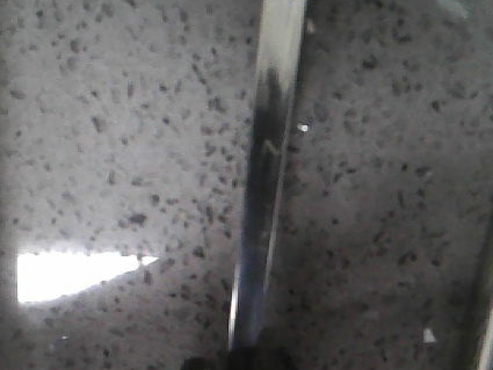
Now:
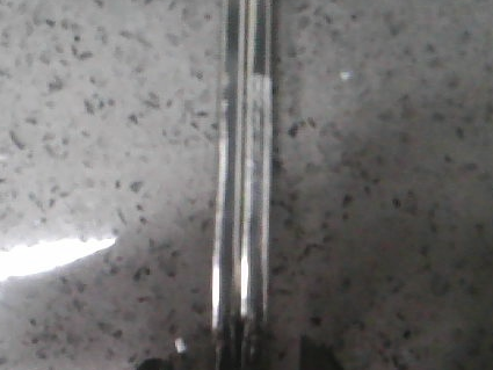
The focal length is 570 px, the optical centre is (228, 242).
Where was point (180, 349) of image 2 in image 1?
[431, 341]
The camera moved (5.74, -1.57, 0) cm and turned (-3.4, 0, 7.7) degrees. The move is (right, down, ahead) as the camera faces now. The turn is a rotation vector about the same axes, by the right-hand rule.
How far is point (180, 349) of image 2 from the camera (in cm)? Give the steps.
Same point in image 1: (431, 341)
Lens distortion: small
Without the rotation = (431, 341) rotated by (3.4, 0, -7.7) degrees = (439, 279)
Parallax in x = 439 - 180 = 259 px
Pixels from centre = 439 - 228 = 211 px
Depth = (focal length · move right - pixels from centre · move ahead) / parallax = (570 · 5.74 - 211 · 0) / 259 = (3271.8 - 0) / 259 = 3271.8 / 259 = 12.6 cm
